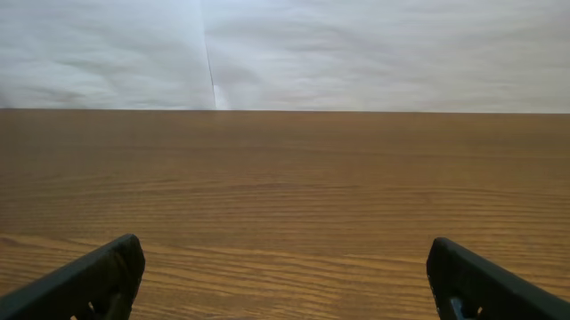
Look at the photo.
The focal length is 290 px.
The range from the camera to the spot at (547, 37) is 0.499 meters.
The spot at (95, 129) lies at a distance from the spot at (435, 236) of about 0.633 meters.
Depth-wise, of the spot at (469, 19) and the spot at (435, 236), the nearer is the spot at (435, 236).
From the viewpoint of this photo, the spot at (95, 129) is 0.589 meters away.
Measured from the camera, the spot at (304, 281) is 0.280 meters away.
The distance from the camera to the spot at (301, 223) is 0.347 meters.
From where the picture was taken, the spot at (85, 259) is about 0.077 meters away.
